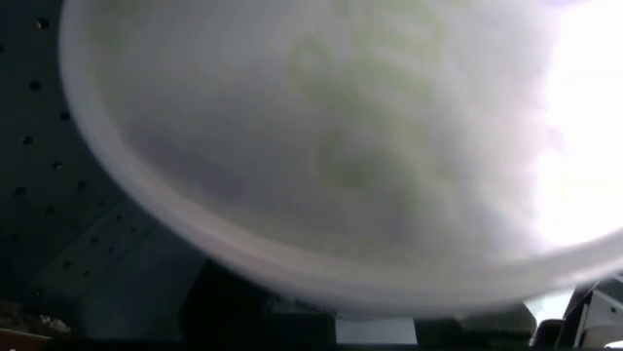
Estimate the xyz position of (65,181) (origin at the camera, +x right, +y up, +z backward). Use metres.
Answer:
(-0.172, -0.001, -0.221)

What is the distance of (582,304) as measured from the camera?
0.409m

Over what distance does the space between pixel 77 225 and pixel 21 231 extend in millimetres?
33

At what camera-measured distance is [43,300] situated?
0.790 feet

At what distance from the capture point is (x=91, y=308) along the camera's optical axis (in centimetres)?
26.5

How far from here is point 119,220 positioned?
0.897ft

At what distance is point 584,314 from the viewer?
398mm

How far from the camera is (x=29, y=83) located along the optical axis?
18.3cm

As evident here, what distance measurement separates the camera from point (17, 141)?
0.622 feet

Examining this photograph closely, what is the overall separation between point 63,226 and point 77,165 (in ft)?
0.164

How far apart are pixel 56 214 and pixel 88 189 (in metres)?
0.025

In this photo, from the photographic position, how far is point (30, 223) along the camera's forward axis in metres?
0.215

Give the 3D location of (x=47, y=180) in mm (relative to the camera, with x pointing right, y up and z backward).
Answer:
(-177, -1, -212)

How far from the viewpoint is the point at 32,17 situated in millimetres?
171

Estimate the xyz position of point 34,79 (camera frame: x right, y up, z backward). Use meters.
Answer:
(-0.161, 0.058, -0.183)
